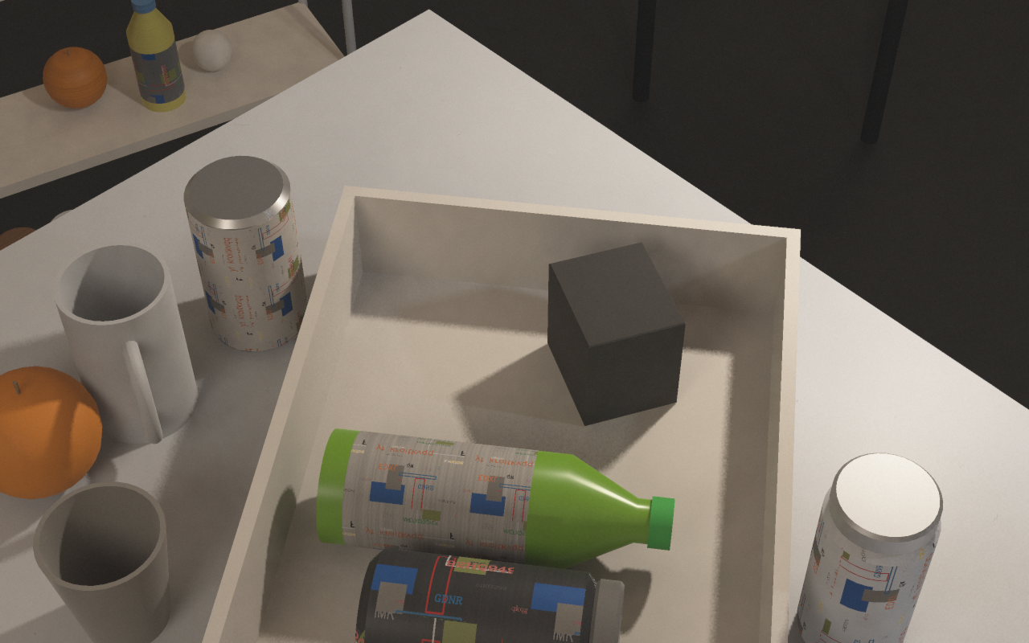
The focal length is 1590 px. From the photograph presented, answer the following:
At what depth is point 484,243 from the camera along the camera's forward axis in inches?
41.77

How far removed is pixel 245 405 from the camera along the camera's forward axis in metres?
1.023

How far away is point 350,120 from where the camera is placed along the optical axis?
1.209 meters

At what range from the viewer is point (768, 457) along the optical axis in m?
0.980

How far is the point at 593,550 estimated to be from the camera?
0.903 m

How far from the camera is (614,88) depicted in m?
2.660

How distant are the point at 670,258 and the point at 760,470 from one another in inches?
6.16

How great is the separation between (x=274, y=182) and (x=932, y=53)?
197.4 cm

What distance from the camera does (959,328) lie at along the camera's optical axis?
2.296 metres

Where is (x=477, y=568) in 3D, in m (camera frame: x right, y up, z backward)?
(-0.020, -0.133, -0.854)

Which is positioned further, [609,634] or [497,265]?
[497,265]

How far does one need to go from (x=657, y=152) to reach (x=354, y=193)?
1.554 m

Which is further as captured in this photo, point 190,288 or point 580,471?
point 190,288

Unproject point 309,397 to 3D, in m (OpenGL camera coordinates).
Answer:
(-0.126, -0.047, -0.974)

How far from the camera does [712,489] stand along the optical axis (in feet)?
3.192

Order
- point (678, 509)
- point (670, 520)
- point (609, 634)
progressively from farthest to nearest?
1. point (678, 509)
2. point (670, 520)
3. point (609, 634)

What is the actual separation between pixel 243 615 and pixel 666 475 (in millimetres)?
275
